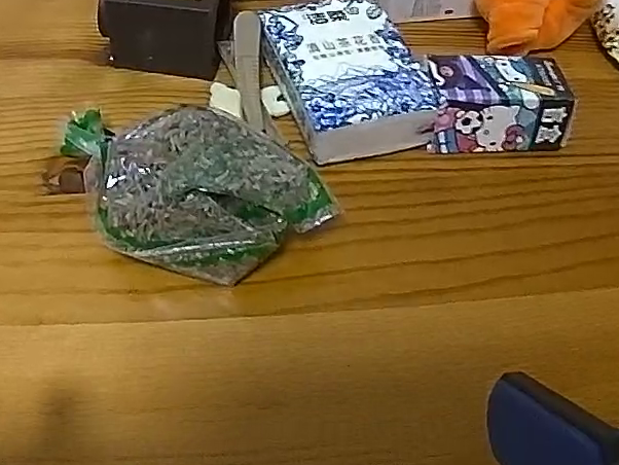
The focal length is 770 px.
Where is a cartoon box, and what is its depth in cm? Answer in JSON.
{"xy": [501, 119], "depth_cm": 23.8}
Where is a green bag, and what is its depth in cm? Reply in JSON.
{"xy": [197, 197], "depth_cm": 20.0}
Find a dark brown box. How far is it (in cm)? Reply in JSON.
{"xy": [167, 13], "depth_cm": 25.2}
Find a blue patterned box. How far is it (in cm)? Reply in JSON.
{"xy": [347, 78], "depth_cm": 23.8}
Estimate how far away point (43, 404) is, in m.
0.188
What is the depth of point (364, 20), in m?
0.259
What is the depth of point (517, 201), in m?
0.234
